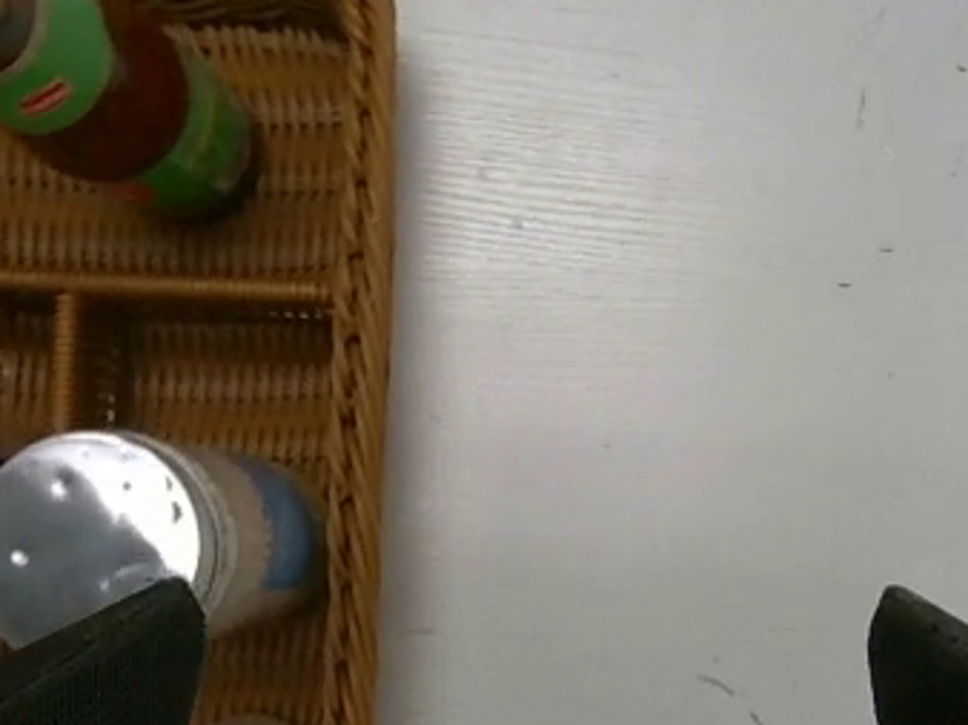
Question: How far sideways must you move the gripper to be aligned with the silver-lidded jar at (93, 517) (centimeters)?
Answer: About 11.0cm left, I think.

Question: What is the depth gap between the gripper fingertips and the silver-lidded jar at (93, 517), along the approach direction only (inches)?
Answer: 3.1in or so.

